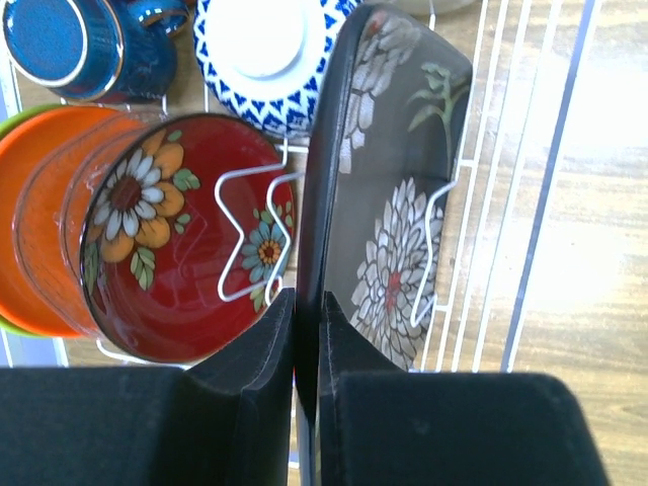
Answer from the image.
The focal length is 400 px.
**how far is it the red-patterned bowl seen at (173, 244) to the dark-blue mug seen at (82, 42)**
~11 cm

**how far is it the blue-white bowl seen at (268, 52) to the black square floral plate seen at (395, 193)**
~10 cm

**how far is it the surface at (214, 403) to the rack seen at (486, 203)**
~29 cm

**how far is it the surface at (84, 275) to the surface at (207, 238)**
~8 cm

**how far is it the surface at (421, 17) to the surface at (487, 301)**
~22 cm

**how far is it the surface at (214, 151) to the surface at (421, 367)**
~25 cm

